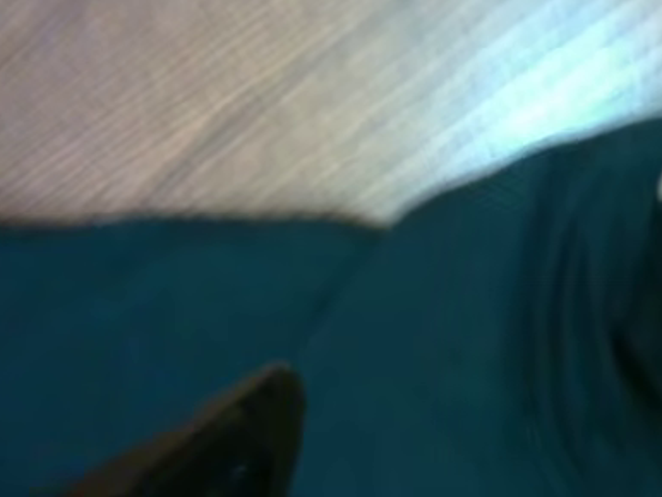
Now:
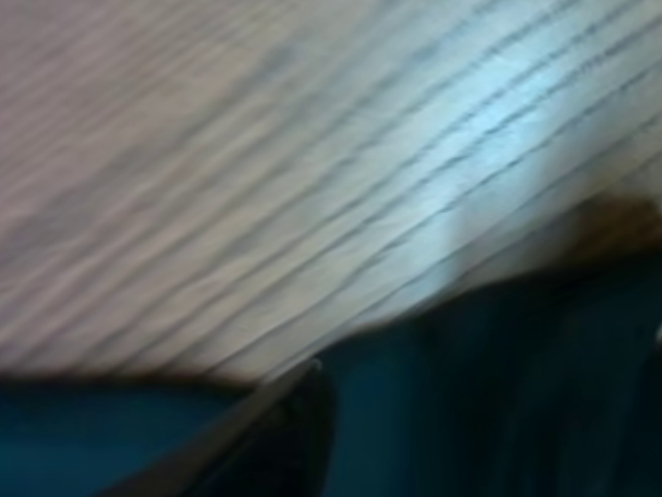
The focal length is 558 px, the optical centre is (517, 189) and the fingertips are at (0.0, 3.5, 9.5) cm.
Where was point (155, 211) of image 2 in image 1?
[314, 99]
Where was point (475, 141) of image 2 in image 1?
[538, 58]
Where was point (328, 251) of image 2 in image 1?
[434, 132]
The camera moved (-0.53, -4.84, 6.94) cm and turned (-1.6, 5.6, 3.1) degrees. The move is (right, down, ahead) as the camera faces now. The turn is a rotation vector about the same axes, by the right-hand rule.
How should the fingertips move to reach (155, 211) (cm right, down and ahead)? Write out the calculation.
Match in image 1: (314, 99)
Lens distortion: small
Without the rotation = (314, 99) rotated by (1.6, -5.6, -3.1) degrees = (243, 92)
Disparity in y = 92 - 211 = -119 px
Pixels from centre = 92 - 189 = -97 px
Depth = (focal length × move down - pixels from centre × move ahead) / disparity = (558 × (-4.84) - (-97) × 6.94) / (-119) = (-2700.72 - (-673.18)) / (-119) = -2027.54 / (-119) = 17.0 cm
Right of the camera = (x - centre x) × depth / focal length = (155 - 517) × 17.0 / 558 = -11.0 cm
Down from the camera = (y - centre y) × depth / focal length = (211 - 189) × 17.0 / 558 = 0.7 cm
From the fingertips = (right, down, depth) - fingertips = (-11.0, 0.7, 17.0) - (0.0, 3.5, 9.5) = (-11.0, -2.8, 7.5) cm
If I closed now, would that point be between the fingertips? no
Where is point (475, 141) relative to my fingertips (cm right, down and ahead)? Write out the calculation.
Match in image 1: (538, 58)
Lens distortion: small
Without the rotation = (538, 58) rotated by (1.6, -5.6, -3.1) degrees = (476, 42)
Disparity in y = 42 - 141 = -99 px
Pixels from centre = 42 - 189 = -147 px
Depth = (focal length × move down - pixels from centre × move ahead) / disparity = (558 × (-4.84) - (-147) × 6.94) / (-99) = (-2700.72 - (-1020.18)) / (-99) = -1680.54 / (-99) = 17.0 cm
Right of the camera = (x - centre x) × depth / focal length = (475 - 517) × 17.0 / 558 = -1.3 cm
Down from the camera = (y - centre y) × depth / focal length = (141 - 189) × 17.0 / 558 = -1.5 cm
From the fingertips = (right, down, depth) - fingertips = (-1.3, -1.5, 17.0) - (0.0, 3.5, 9.5) = (-1.3, -5.0, 7.5) cm
If I closed now, would that point be between the fingertips? no
